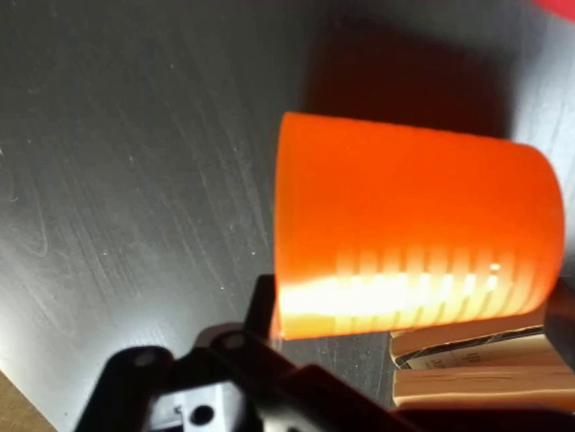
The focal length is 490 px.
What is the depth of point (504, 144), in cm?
15.3
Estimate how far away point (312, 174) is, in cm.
13.1
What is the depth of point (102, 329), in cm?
31.7
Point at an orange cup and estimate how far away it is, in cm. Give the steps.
Location: (419, 210)
Endpoints: (275, 226), (563, 226)
Span in the image = 563 - 275 = 288 px
Actual span: about 8.4 cm
Distance = focal length * actual span / span in the image = 490 * 8.4 / 288 = 14.3 cm
